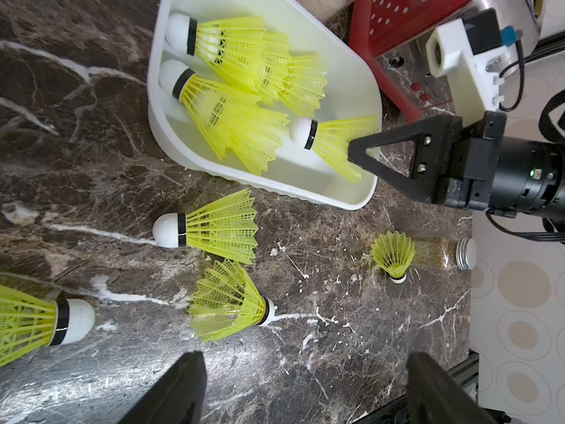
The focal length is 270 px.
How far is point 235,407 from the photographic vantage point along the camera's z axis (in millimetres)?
279

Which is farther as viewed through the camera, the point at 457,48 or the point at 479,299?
the point at 479,299

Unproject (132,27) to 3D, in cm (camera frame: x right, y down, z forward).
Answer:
(-12.1, -14.1, 23.1)

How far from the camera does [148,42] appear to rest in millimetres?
238

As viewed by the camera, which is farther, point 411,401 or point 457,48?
point 457,48

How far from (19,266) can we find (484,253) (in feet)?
2.88

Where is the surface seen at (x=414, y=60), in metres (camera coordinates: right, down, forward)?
(0.176, -0.189, 0.347)

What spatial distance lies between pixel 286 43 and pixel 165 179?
15.9 cm

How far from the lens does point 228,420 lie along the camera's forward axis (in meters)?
0.28

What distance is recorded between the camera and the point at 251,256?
0.23m

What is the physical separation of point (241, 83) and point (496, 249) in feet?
2.50

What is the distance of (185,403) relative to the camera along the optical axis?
8.3cm

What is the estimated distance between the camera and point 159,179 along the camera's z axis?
24.2cm

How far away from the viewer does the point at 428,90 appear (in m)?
0.39

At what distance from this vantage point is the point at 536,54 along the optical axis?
0.63m

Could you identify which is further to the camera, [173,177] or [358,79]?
[358,79]

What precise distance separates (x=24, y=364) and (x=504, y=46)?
1.325 ft
